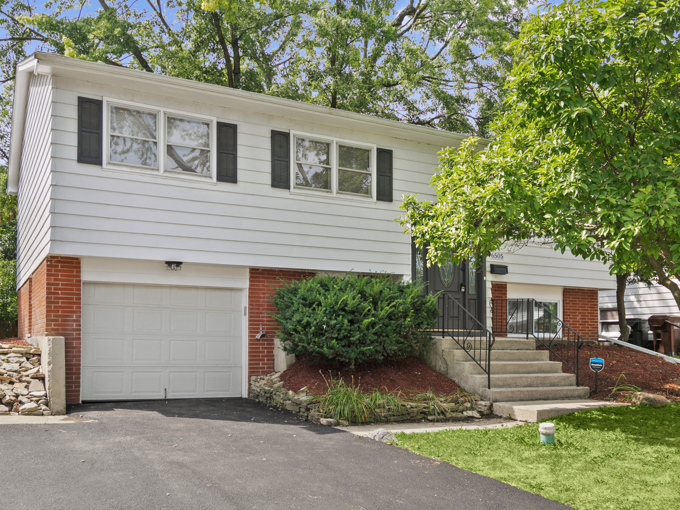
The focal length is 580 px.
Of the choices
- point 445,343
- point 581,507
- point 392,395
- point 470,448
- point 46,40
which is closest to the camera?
point 581,507

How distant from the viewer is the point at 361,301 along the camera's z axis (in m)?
9.05

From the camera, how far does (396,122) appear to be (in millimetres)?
11175

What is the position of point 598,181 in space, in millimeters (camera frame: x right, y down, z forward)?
(2961, -847, 6676)

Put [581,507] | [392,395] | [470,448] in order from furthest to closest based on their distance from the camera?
[392,395], [470,448], [581,507]

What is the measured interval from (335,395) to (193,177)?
4.33 m

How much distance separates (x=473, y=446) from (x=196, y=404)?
177 inches

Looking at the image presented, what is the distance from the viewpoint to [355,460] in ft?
18.9

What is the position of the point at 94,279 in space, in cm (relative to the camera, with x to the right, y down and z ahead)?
(-385, 39, 901)

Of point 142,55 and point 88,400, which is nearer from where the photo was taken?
point 88,400

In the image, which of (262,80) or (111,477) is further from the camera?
(262,80)

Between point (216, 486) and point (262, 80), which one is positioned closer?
point (216, 486)

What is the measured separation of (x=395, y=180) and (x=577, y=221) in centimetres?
488

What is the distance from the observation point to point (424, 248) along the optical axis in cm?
1172

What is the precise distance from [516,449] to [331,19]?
1306 centimetres

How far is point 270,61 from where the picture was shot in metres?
18.1

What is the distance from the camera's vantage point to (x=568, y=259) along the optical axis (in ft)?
46.2

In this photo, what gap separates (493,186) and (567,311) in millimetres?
8576

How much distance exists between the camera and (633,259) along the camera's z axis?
639cm

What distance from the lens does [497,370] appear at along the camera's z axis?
30.4ft

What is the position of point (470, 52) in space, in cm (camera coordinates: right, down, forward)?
(388, -604, 1728)

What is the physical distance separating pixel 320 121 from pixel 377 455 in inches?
263

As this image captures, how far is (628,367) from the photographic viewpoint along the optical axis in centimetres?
1124
